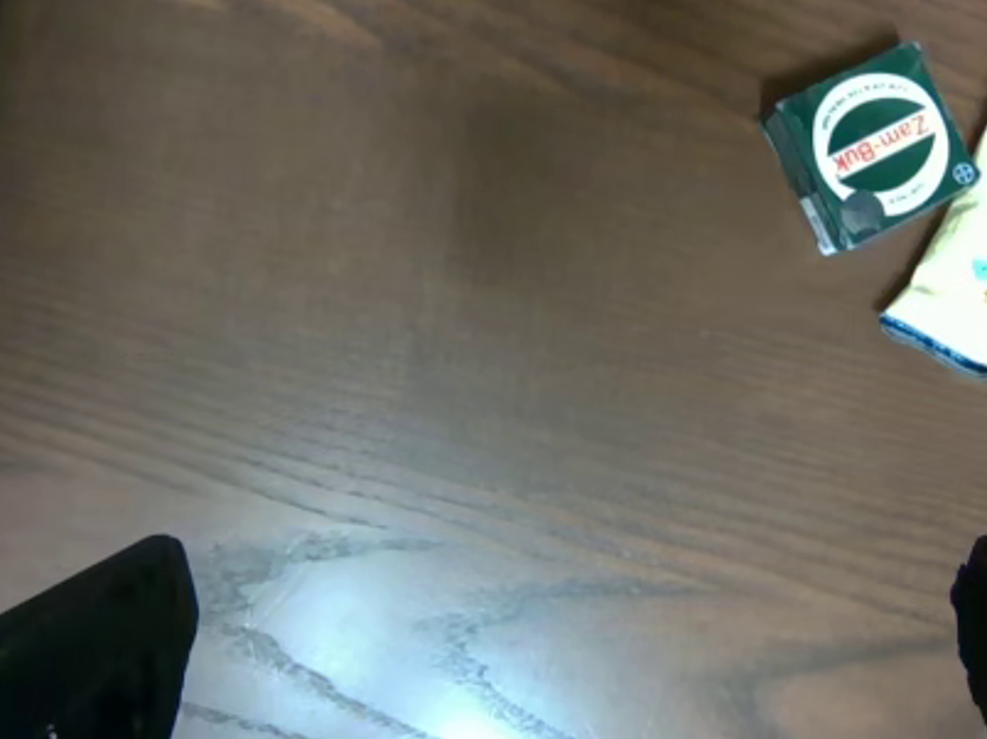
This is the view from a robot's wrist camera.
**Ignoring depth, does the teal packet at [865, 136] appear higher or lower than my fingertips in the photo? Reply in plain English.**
In the photo, the teal packet at [865, 136] appears higher than the fingertips.

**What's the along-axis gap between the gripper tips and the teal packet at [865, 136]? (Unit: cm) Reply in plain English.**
Roughly 23.0 cm.

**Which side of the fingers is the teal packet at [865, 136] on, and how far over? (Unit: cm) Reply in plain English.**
Roughly 11.4 cm right for the teal packet at [865, 136].

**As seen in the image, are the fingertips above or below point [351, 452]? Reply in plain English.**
In the image, the fingertips are below point [351, 452].

